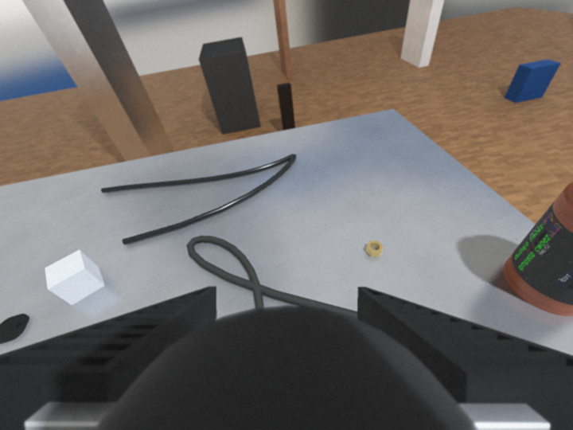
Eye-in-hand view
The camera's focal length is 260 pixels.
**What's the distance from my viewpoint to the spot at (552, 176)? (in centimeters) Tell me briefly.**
135.7 cm or so.

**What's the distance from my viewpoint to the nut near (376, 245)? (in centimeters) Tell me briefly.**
23.5 cm or so.

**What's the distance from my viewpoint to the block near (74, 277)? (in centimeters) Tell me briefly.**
22.3 cm or so.

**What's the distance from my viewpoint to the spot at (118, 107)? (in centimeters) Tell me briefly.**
141.8 cm or so.

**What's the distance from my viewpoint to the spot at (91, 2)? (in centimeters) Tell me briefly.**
132.0 cm or so.

